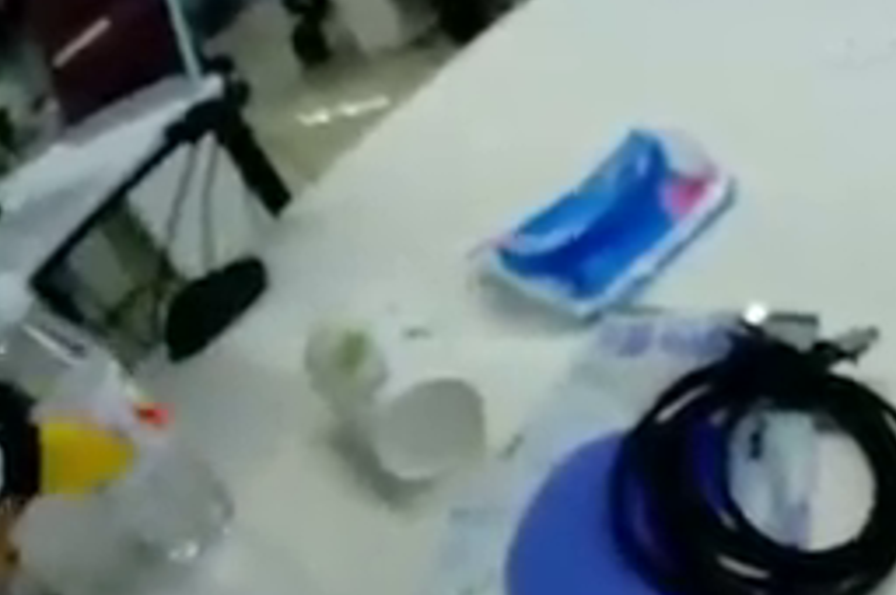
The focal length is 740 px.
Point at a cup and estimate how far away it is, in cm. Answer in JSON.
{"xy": [390, 383], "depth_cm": 30.2}
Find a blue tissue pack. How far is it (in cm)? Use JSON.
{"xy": [600, 243], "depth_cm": 39.3}
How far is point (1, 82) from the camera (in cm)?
353.1
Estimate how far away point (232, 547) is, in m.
0.347
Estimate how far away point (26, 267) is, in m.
0.425
